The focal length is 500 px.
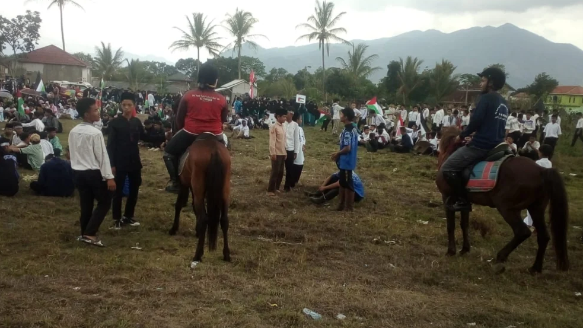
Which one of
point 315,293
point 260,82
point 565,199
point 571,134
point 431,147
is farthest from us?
point 260,82

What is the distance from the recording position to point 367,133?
20.3 m

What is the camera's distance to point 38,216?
25.5ft

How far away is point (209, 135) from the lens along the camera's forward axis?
6.29 metres

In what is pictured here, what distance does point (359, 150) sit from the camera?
19534mm

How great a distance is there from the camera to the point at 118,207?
7.72 metres

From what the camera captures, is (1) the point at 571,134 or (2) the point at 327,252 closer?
(2) the point at 327,252

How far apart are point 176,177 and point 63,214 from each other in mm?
1960

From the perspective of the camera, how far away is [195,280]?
531 cm

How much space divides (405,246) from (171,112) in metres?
15.4

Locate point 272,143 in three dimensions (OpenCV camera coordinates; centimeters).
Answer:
(-39, -41, 1021)

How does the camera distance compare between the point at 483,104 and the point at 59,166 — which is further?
the point at 59,166

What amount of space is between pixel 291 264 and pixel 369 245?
154 cm

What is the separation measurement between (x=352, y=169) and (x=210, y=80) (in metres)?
3.62

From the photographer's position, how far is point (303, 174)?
12994mm

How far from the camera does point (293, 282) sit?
544 cm

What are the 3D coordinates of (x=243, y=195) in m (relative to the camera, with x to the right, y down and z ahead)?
(-0.98, 0.64, 10.11)

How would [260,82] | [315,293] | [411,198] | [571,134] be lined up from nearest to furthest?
[315,293]
[411,198]
[571,134]
[260,82]

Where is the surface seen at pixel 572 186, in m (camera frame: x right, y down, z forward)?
(7.32, 0.59, 13.12)

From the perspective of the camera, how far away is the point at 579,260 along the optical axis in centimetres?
695

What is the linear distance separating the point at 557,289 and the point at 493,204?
1253 mm

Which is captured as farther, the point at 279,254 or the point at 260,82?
the point at 260,82

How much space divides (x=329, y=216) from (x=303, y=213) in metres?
0.47
